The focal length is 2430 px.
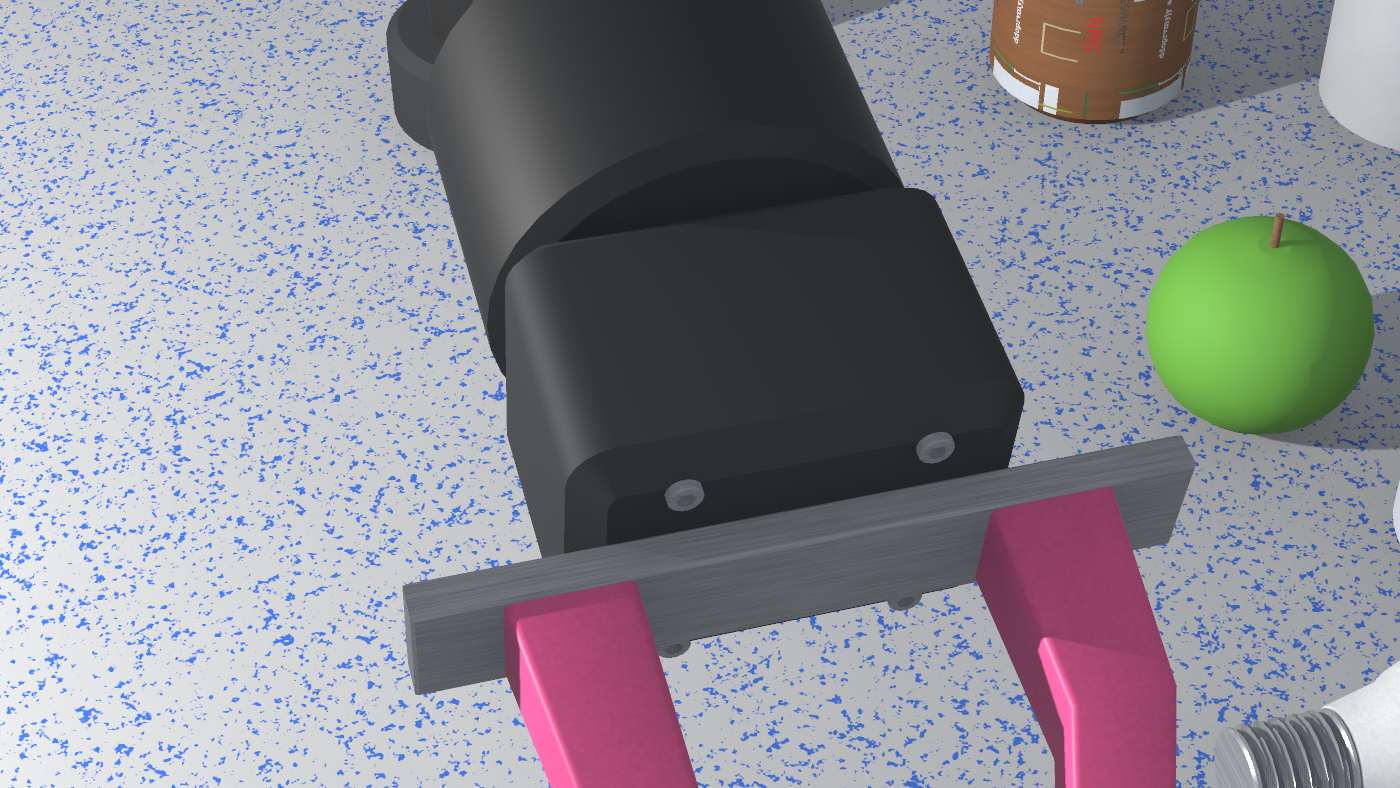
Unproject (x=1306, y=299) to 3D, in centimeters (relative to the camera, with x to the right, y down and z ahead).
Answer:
(16.0, -2.5, 64.3)

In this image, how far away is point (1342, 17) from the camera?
77.2 centimetres

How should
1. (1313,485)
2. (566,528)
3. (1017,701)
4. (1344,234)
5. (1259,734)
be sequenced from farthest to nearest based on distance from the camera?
(1344,234) → (1313,485) → (1017,701) → (1259,734) → (566,528)

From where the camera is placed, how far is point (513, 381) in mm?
340

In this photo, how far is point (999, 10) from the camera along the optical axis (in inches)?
30.83

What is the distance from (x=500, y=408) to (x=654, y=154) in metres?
0.37

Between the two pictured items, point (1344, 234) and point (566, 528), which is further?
point (1344, 234)

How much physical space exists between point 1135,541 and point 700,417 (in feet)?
0.23

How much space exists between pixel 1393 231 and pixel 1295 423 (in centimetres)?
11.8

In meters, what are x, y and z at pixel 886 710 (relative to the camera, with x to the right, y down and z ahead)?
(0.047, 0.079, 0.607)

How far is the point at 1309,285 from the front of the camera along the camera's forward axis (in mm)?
644

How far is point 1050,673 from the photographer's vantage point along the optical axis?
31.1 cm

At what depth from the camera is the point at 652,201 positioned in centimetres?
33.4

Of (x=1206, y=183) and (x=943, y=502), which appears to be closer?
(x=943, y=502)

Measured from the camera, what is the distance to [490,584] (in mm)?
310

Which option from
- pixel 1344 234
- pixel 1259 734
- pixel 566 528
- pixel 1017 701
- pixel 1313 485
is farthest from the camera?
pixel 1344 234

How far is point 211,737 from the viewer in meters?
0.60

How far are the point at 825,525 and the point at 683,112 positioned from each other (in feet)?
0.20

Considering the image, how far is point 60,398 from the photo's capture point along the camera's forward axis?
0.70 metres

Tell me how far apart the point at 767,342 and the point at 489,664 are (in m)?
0.06

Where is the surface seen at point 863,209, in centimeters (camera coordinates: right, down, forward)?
(2.3, -2.6, 33.6)

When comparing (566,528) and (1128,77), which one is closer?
(566,528)

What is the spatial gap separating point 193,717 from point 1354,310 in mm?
321
